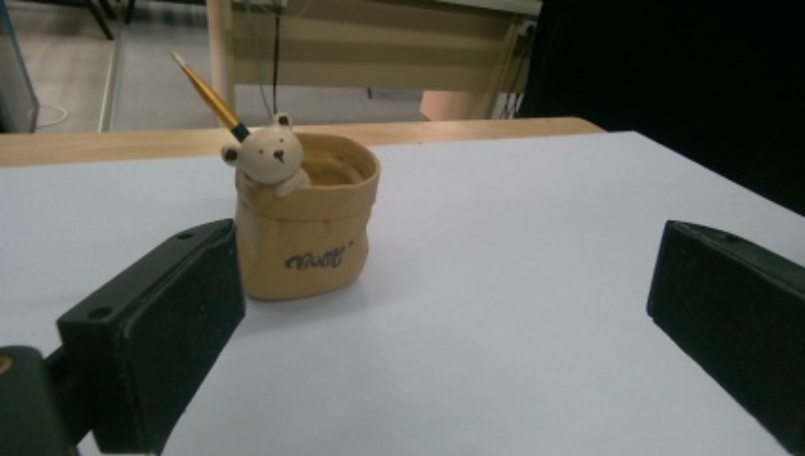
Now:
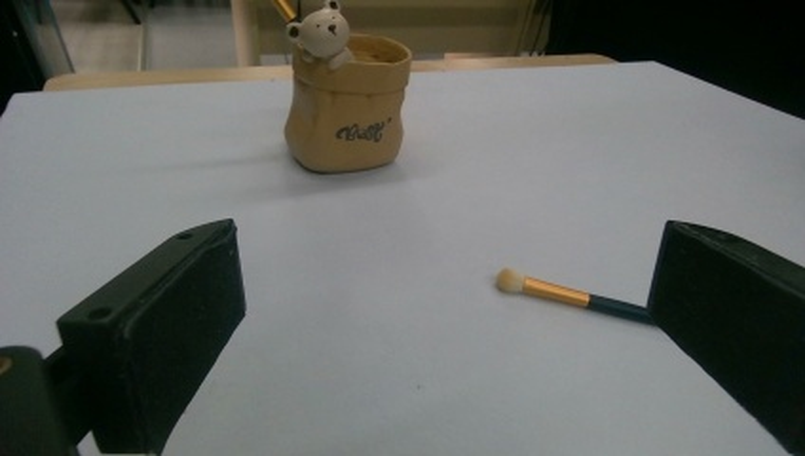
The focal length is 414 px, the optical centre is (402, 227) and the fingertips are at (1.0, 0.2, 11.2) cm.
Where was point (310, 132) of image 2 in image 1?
[255, 261]
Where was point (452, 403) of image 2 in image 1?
out of view
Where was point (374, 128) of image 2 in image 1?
[333, 254]
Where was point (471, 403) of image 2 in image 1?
out of view
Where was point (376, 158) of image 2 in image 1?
[336, 282]
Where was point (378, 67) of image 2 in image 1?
[338, 191]
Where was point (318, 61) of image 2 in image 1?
[262, 187]
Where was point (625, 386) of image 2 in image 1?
out of view
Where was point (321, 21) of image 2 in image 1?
[265, 145]
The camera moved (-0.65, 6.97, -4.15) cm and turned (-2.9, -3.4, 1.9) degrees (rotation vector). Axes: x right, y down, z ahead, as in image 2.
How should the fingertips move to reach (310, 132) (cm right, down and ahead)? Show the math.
Match in image 1: (255, 261)
Lens distortion: small
Without the rotation = (255, 261) rotated by (2.9, 3.4, -1.9) degrees = (283, 244)
Disparity in y = 244 - 132 = 112 px
Pixels from centre = 244 - 227 = 17 px
Depth = (focal length * move down - pixels from centre * move ahead) / disparity = (414 * 6.97 - 17 * (-4.15)) / 112 = (2885.58 - (-70.55)) / 112 = 2956.13 / 112 = 26.4 cm
Right of the camera = (x - centre x) * depth / focal length = (310 - 402) * 26.4 / 414 = -5.9 cm
Down from the camera = (y - centre y) * depth / focal length = (132 - 227) * 26.4 / 414 = -6.1 cm
From the fingertips = (right, down, depth) - fingertips = (-5.9, -6.1, 26.4) - (1.0, 0.2, 11.2) = (-6.9, -6.3, 15.2) cm
Would the fingertips close on that exact spot? no
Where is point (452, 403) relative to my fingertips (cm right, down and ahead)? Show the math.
Match in image 1: out of view, so can't triangulate
Estimated depth ~ 16.7 cm
Right of the camera = (x - centre x) * depth / focal length = (452 - 402) * 16.7 / 414 = 2.0 cm
Down from the camera = (y - centre y) * depth / focal length = (403 - 227) * 16.7 / 414 = 7.1 cm
From the fingertips = (right, down, depth) - fingertips = (2.0, 7.1, 16.7) - (1.0, 0.2, 11.2) = (1.0, 6.9, 5.5) cm
Would the fingertips close on that exact spot? no
